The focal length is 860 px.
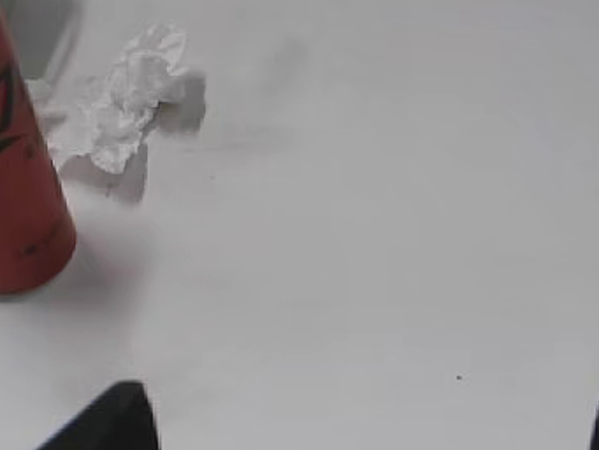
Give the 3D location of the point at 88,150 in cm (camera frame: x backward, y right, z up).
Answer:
(-42.9, -10.0, 3.5)

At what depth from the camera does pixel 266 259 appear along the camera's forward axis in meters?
0.409

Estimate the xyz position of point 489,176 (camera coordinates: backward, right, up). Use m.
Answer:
(-0.445, 0.099, 0.026)

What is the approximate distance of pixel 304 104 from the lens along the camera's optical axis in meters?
0.482

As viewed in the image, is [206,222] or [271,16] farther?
[271,16]

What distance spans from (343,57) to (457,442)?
253 mm

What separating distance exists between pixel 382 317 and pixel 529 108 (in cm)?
17.2

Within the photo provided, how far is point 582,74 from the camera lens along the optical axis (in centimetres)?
50.2

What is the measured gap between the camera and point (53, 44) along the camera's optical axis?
513 millimetres

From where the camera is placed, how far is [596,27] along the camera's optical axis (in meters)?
0.534

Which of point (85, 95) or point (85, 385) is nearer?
point (85, 385)

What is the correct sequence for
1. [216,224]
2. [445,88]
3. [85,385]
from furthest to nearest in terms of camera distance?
[445,88] → [216,224] → [85,385]

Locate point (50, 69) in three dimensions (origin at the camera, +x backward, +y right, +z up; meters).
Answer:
(-0.498, -0.135, 0.085)

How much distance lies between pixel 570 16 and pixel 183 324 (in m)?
0.323

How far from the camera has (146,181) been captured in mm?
442

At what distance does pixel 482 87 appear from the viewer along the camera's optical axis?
0.494m

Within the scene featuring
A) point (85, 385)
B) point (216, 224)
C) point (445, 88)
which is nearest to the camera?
point (85, 385)

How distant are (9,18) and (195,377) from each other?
271 mm

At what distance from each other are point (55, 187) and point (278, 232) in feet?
0.335

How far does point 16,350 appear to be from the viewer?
0.377 meters

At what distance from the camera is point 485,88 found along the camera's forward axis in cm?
49.3

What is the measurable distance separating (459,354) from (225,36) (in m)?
0.250

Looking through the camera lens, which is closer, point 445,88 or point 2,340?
point 2,340
